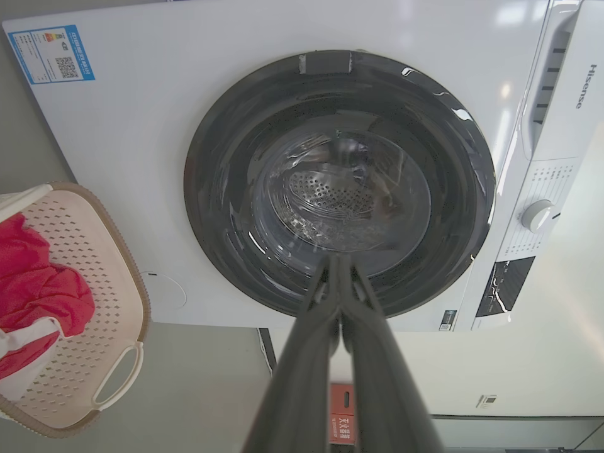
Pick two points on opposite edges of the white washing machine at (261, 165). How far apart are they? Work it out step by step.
Actual size ≈ 80.7 cm
Edge pixels: (69, 165), (577, 165)
Size in the image = 577 - 69 = 508 px
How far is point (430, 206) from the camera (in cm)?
49.2
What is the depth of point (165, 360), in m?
0.794
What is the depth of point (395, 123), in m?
0.408
